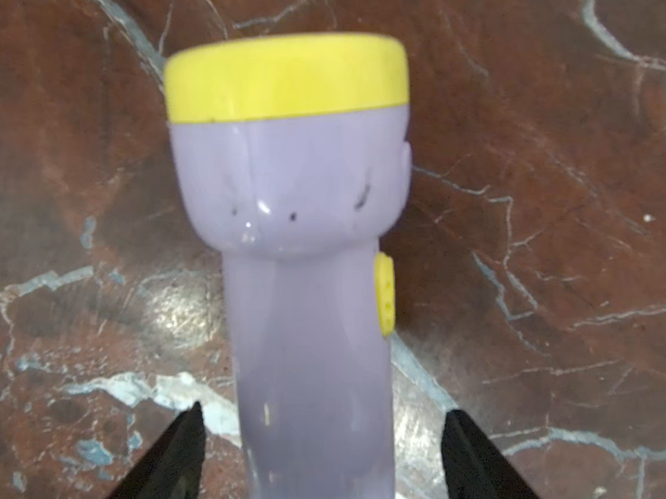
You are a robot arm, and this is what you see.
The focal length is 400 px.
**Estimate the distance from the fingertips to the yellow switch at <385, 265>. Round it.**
The yellow switch at <385, 265> is 4 centimetres away.

